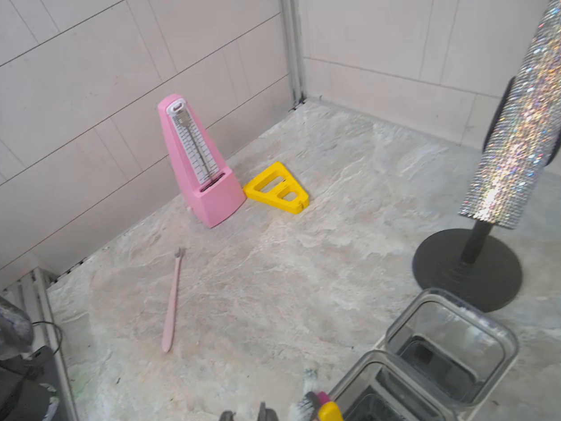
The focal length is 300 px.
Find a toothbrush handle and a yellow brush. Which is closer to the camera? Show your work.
Toothbrush handle: pixel (174, 287), depth ≈ 51.3 cm
Yellow brush: pixel (329, 411), depth ≈ 17.3 cm
Depths: 17.3 < 51.3
Answer: yellow brush
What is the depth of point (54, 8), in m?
0.471
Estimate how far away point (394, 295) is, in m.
0.400
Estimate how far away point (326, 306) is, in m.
0.418
